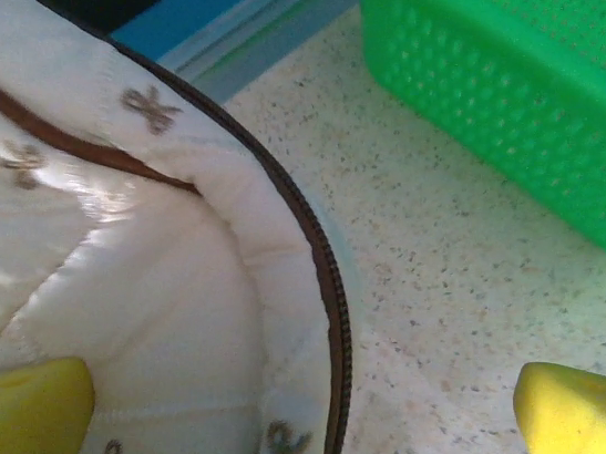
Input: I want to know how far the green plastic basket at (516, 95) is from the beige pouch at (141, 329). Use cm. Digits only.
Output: 15.1
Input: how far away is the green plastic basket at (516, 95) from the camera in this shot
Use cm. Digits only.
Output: 16.0
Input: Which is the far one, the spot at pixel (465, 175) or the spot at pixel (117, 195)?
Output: spot at pixel (465, 175)
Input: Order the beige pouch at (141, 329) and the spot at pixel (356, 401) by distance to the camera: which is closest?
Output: beige pouch at (141, 329)
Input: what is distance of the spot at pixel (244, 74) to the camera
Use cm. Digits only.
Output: 24.8
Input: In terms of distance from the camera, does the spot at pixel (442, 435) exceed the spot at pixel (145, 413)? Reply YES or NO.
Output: YES
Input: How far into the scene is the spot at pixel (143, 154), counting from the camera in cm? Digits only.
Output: 8.3
